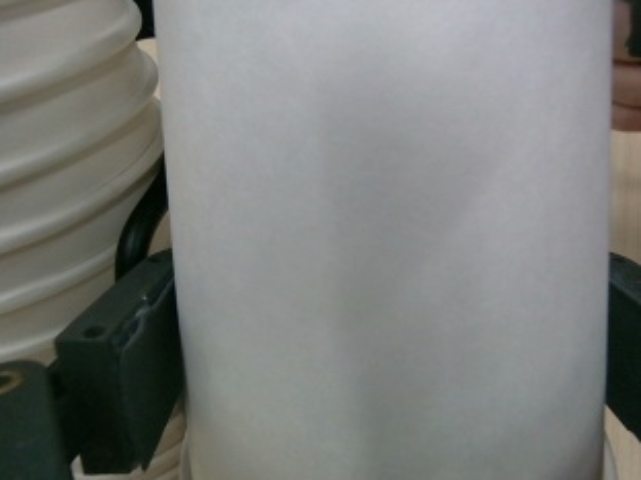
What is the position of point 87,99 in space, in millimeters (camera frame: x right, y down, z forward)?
(-46, -28, 90)

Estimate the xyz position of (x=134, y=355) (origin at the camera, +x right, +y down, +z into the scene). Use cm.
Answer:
(-2.6, 1.7, 6.4)

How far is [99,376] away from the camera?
0.061 meters

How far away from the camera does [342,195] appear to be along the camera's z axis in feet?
0.168

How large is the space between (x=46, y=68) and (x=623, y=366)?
0.108 meters

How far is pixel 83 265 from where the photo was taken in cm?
10.0

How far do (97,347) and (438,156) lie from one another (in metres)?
0.050

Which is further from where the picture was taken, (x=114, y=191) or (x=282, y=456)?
(x=114, y=191)

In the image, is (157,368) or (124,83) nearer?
(157,368)

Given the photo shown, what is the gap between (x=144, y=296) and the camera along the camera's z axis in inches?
2.81

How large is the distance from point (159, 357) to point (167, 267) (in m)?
0.017

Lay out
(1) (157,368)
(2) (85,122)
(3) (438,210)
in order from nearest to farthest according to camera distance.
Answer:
1. (3) (438,210)
2. (1) (157,368)
3. (2) (85,122)

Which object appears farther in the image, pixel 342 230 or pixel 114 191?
pixel 114 191

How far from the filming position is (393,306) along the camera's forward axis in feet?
0.175

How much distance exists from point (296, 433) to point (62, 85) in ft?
0.248

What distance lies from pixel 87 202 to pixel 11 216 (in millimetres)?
13

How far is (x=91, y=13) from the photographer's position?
0.291 feet

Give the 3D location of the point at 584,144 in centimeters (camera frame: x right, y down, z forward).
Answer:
(3.4, -1.2, 5.6)

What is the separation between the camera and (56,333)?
0.103m

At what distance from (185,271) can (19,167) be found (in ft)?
0.135

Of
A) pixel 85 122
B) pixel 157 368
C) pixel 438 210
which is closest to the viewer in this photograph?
pixel 438 210

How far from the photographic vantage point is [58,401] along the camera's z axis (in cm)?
6.3

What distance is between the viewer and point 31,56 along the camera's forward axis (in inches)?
3.12
